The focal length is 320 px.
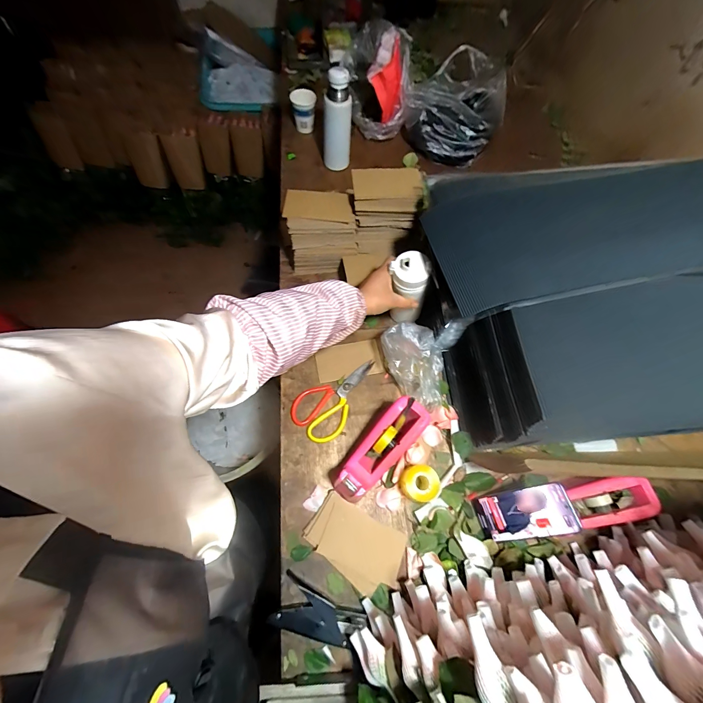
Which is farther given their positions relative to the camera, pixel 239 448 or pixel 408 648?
pixel 239 448

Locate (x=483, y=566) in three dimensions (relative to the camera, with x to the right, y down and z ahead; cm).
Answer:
(22.1, 35.8, 52.6)

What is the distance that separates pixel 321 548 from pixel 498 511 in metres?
0.31

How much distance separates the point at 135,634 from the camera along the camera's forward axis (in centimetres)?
21.3

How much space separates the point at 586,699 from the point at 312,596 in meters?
0.38

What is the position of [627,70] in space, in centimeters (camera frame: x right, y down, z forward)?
(72.4, -73.7, 82.8)

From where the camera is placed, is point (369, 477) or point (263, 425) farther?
point (263, 425)

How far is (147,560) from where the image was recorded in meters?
0.24

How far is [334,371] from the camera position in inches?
26.55

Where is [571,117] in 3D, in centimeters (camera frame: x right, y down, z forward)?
(70.2, -74.5, 100.5)

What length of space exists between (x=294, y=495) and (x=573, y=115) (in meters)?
1.36

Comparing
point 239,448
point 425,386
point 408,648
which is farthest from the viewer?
point 239,448

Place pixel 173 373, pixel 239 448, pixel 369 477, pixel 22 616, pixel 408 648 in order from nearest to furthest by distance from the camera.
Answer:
pixel 22 616, pixel 173 373, pixel 408 648, pixel 369 477, pixel 239 448

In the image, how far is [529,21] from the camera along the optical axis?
3.951 feet

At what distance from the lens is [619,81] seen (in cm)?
85.4

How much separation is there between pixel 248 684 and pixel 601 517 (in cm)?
58.9

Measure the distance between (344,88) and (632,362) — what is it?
32.39 inches

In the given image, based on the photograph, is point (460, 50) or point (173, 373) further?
point (460, 50)

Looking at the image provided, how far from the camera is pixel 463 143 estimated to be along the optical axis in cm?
90.3

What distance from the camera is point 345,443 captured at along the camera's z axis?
619 millimetres

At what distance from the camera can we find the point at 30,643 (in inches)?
6.51

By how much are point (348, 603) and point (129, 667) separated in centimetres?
40.4

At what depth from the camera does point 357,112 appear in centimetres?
92.5
